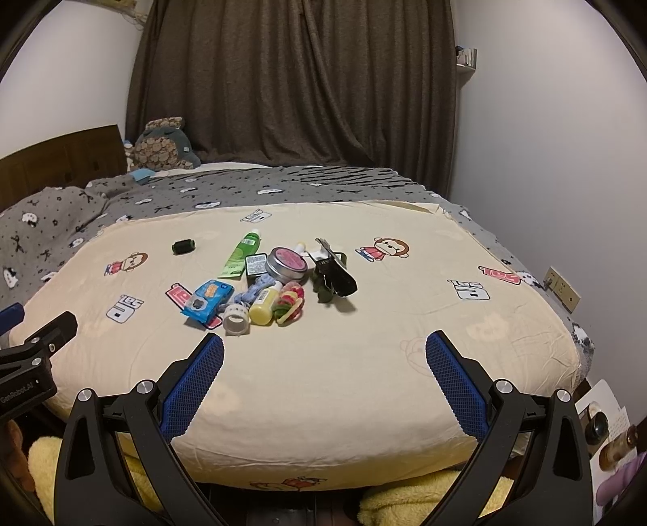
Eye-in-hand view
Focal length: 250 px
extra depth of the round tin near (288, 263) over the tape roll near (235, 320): 9.4 cm
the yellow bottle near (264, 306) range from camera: 31.8 cm
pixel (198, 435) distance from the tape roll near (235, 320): 15.3 cm
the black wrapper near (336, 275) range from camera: 33.6 cm
